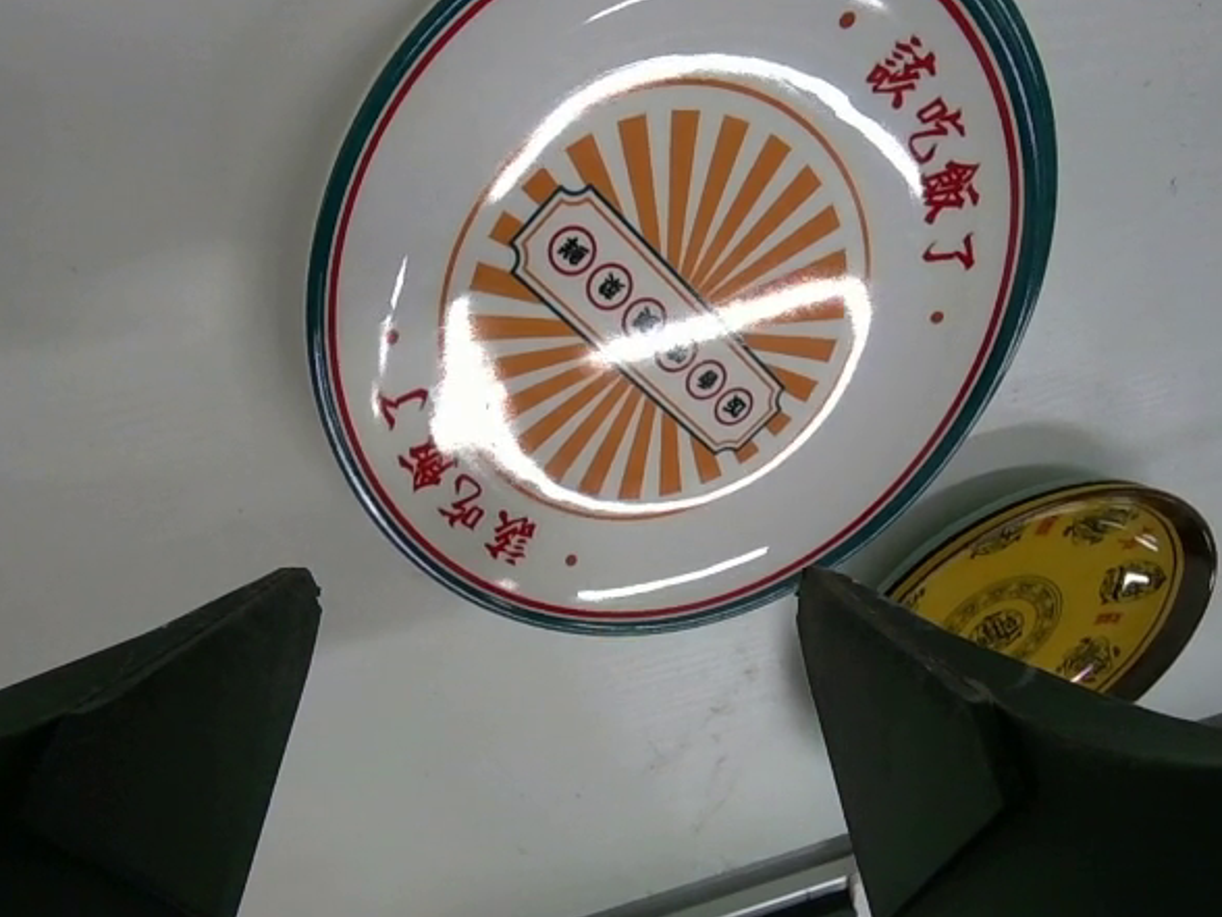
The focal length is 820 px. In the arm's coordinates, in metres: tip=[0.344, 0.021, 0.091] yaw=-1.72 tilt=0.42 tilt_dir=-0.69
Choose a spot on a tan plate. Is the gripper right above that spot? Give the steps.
Tan plate: at (1087, 579)
Spot straight below the gripper: (500, 431)
Error right in the picture: about 0.213 m
Error up in the picture: about -0.088 m
Picture right, in the arm's axes = (cos(yaw), sin(yaw)) = (cos(-1.72), sin(-1.72)) = (-0.149, -0.989)
Picture up, in the arm's axes = (-sin(yaw), cos(yaw)) = (0.989, -0.149)
Move = error right * picture right + error up * picture up = 0.213 * (-0.149, -0.989) + (-0.088) * (0.989, -0.149) = (-0.119, -0.198) m
New position = tip + move = (0.344, 0.021) + (-0.119, -0.198) = (0.225, -0.177) m
Length of the move = sqrt((-0.119)^2 + (-0.198)^2) = 0.231 m
Lined up (within 0.02 m)? 0.231 >= 0.02, so no
